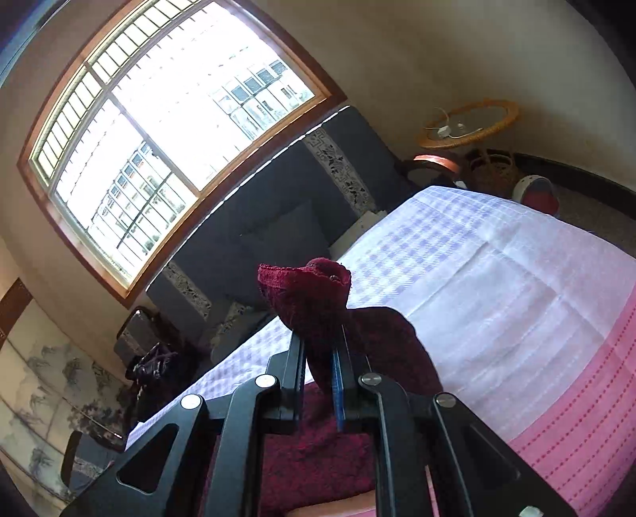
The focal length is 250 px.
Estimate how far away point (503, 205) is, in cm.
27.9
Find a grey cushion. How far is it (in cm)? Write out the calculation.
Position in the image: (292, 239)
Opposite edges: (253, 255), (320, 228)
Size in the image = √((320 - 253)² + (255 - 228)²) = 72 px
Real size ≈ 32.4 cm
Distance from the camera = focal length × real size / size in the image = 250 × 32.4 / 72 = 112.5 cm
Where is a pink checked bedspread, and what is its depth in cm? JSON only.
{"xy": [520, 306], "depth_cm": 18.4}
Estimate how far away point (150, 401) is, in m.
0.86
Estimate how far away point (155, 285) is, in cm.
120.0
